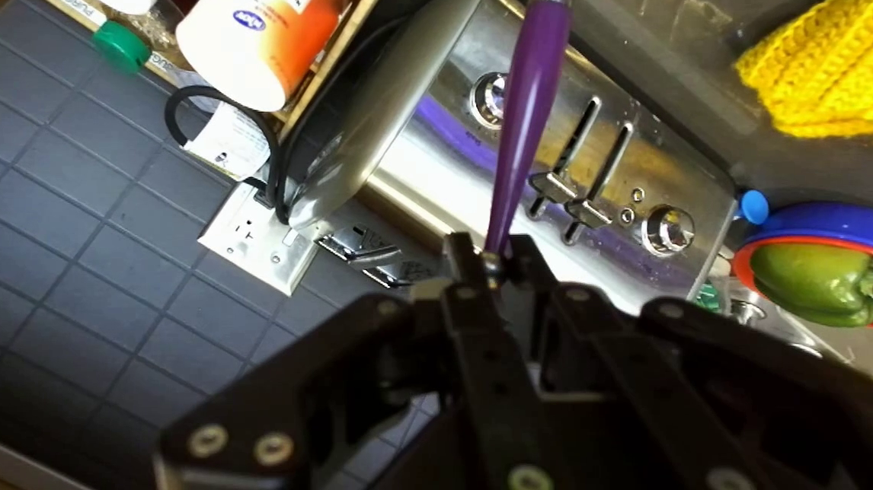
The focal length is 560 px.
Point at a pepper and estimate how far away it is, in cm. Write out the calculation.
Pixel: (816, 279)
Edge pixels: (812, 321), (817, 244)
Span in the image = √((817 - 812)² + (321 - 244)²) = 77 px
True span ≈ 6.3 cm
Depth = focal length · true span / span in the image = 560 · 6.3 / 77 = 45.8 cm
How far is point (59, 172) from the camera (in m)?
0.548
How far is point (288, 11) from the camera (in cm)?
32.8
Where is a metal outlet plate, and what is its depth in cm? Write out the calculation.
Pixel: (244, 233)
Edge pixels: (218, 210), (308, 265)
Span in the image = √((308 - 218)² + (265 - 210)²) = 105 px
True span ≈ 11.3 cm
Depth = focal length · true span / span in the image = 560 · 11.3 / 105 = 60.3 cm
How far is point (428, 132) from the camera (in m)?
0.373
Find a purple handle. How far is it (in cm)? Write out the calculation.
Pixel: (542, 42)
Edge pixels: (492, 251), (552, 0)
Span in the image = √((552 - 492)² + (251 - 0)²) = 258 px
True span ≈ 6.6 cm
Depth = focal length · true span / span in the image = 560 · 6.6 / 258 = 14.3 cm
